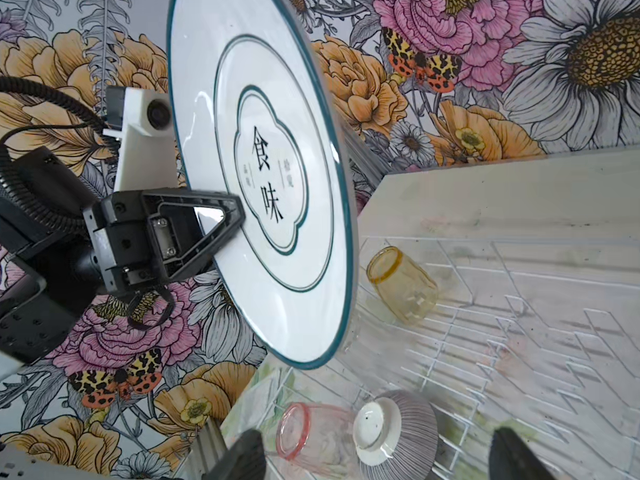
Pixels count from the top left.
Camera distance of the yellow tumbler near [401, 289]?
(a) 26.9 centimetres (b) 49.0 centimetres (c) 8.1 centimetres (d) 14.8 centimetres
b
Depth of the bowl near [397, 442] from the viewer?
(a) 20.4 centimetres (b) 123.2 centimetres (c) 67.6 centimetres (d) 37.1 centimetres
d
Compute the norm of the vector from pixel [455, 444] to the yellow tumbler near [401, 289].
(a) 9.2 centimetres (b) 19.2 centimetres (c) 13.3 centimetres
b
